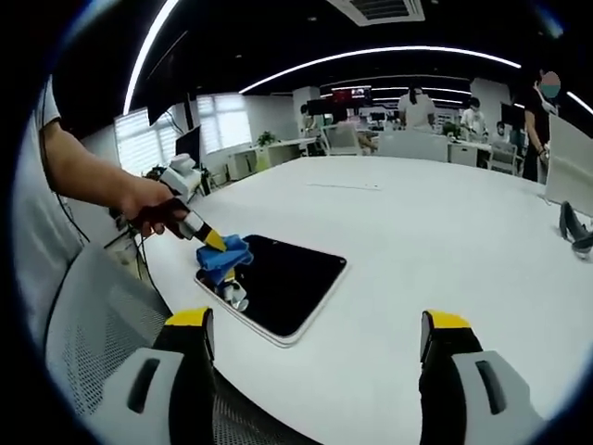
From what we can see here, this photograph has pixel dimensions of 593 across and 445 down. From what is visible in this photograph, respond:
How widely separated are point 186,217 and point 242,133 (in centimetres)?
488.7

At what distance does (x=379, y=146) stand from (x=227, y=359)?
1.342 m

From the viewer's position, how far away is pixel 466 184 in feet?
1.717

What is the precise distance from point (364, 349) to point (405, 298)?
8.8 cm

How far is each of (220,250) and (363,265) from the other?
24.8 centimetres

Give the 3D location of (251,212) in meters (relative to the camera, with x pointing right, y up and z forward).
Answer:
(-0.141, 0.035, 0.513)

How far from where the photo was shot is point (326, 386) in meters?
0.134

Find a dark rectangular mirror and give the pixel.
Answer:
[287,278]

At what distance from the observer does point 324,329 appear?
0.193 m

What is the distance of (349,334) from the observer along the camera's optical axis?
183 millimetres

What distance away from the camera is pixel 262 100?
4.526 meters

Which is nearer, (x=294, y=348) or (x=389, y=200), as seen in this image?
(x=294, y=348)

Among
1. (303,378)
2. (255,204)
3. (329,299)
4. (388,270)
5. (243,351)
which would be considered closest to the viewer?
(303,378)

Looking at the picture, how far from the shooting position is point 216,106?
3.634m

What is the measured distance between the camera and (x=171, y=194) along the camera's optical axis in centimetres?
28.3

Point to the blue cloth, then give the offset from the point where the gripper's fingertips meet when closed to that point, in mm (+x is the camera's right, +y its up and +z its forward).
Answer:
(223, 256), offset (-152, 2, 193)

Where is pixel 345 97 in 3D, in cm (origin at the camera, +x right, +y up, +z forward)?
(74.8, 231.0, 290.9)

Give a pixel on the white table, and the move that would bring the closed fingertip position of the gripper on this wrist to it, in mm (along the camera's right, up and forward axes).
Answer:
(435, 222), offset (269, 62, 216)

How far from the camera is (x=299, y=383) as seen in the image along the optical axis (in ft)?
0.457

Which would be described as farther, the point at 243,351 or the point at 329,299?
the point at 329,299
